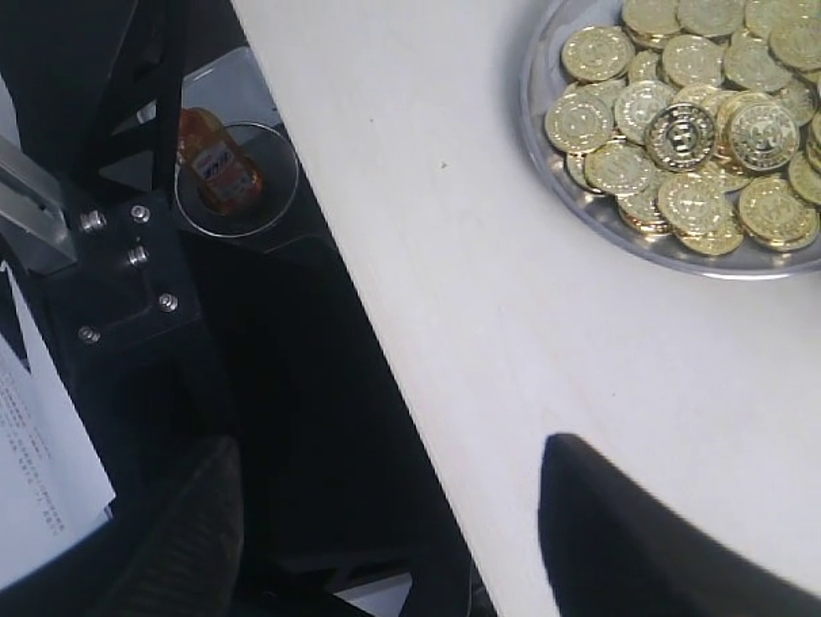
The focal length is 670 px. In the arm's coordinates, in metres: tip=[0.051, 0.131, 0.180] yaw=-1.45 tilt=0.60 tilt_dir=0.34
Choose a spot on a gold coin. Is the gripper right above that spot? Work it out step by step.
Gold coin: pixel (579, 122)
Going straight down, the gripper lands at: (441, 469)
Gap right in the picture ≈ 0.073 m
Gap up in the picture ≈ 0.178 m
Picture right, in the arm's axes = (cos(yaw), sin(yaw)) = (cos(-1.45), sin(-1.45)) = (0.121, -0.993)
Picture up, in the arm's axes = (-sin(yaw), cos(yaw)) = (0.993, 0.121)
Move = gap right * picture right + gap up * picture up = 0.073 * (0.121, -0.993) + 0.178 * (0.993, 0.121) = (0.186, -0.051) m
Target = tip + move = (0.051, 0.131) + (0.186, -0.051) = (0.237, 0.080) m
Distance to move = sqrt(0.186^2 + (-0.051)^2) = 0.193 m
Lined up (within 0.02 m)? 0.193 >= 0.02, so no
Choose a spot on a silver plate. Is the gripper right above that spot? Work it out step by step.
Silver plate: pixel (542, 82)
Going straight down, the gripper lands at: (441, 469)
Gap right in the picture ≈ 0.055 m
Gap up in the picture ≈ 0.205 m
Picture right, in the arm's axes = (cos(yaw), sin(yaw)) = (cos(-1.45), sin(-1.45)) = (0.121, -0.993)
Picture up, in the arm's axes = (-sin(yaw), cos(yaw)) = (0.993, 0.121)
Move = gap right * picture right + gap up * picture up = 0.055 * (0.121, -0.993) + 0.205 * (0.993, 0.121) = (0.210, -0.030) m
Target = tip + move = (0.051, 0.131) + (0.210, -0.030) = (0.261, 0.101) m
Distance to move = sqrt(0.210^2 + (-0.030)^2) = 0.212 m
Lined up (within 0.02 m)? 0.212 >= 0.02, so no
